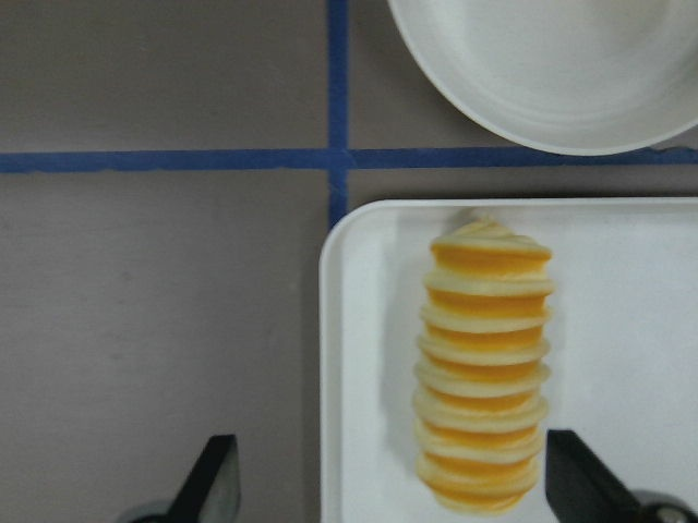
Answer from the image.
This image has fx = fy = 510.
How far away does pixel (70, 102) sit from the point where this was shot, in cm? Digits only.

23.4

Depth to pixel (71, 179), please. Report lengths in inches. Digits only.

9.5

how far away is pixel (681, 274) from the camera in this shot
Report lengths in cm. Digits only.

25.8

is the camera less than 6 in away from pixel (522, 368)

nope

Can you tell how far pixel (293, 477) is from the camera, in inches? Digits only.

11.0

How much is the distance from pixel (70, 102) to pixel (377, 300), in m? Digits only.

0.173

